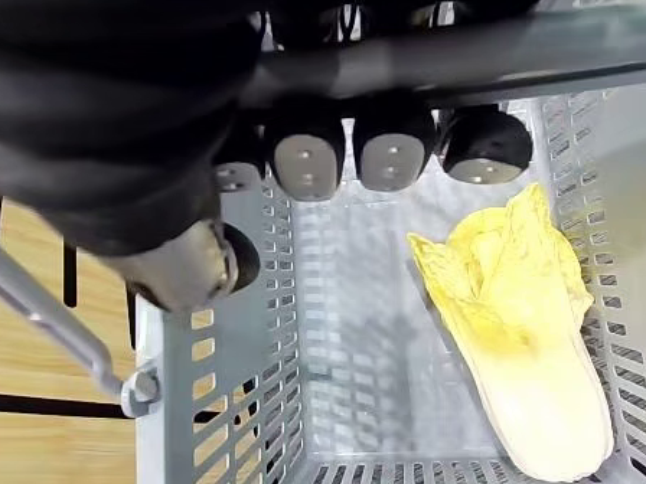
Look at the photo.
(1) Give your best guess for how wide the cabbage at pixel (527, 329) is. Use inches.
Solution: roughly 2.9 inches
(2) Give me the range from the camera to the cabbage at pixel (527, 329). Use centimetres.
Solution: roughly 26.4 centimetres
